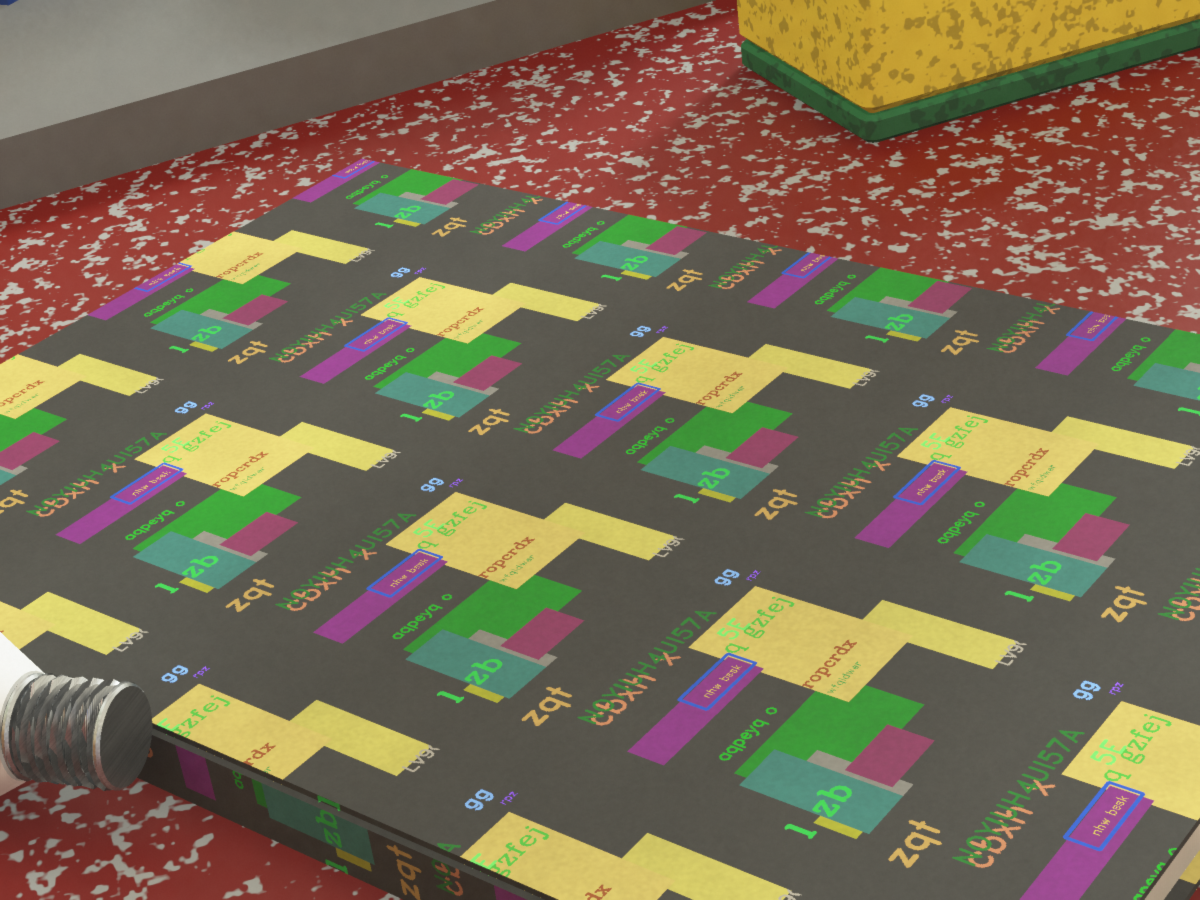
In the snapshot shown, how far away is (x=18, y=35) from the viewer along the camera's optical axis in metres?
0.520

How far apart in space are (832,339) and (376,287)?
0.085 m

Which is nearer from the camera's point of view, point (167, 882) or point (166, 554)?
point (167, 882)

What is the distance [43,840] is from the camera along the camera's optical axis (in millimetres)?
286

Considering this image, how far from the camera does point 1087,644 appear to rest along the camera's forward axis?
279 millimetres

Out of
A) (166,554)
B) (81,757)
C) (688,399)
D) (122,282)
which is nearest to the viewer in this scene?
(81,757)

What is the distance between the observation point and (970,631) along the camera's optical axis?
28.4 centimetres

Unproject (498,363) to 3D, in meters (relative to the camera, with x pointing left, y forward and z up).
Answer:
(0.017, 0.362, 0.014)

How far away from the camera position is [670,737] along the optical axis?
0.895ft

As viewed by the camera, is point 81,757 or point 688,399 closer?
point 81,757

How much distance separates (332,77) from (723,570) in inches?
8.93

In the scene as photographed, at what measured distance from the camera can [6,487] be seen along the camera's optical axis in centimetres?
34.5

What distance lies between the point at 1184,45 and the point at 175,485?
0.244 meters

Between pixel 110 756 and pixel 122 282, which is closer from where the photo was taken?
pixel 110 756

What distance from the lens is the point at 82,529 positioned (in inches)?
13.05

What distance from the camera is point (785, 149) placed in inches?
17.70

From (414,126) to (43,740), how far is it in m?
0.235

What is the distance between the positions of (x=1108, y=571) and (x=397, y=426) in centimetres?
11.5

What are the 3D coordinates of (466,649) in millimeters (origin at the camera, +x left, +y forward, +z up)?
(18, 294, -26)

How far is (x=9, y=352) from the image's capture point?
41.0cm

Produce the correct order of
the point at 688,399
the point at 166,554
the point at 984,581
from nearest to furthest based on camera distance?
the point at 984,581 → the point at 166,554 → the point at 688,399

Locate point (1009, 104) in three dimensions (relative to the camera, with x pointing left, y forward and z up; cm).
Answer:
(-8.4, 45.6, 7.1)

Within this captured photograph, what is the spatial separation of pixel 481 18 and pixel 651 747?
0.270m
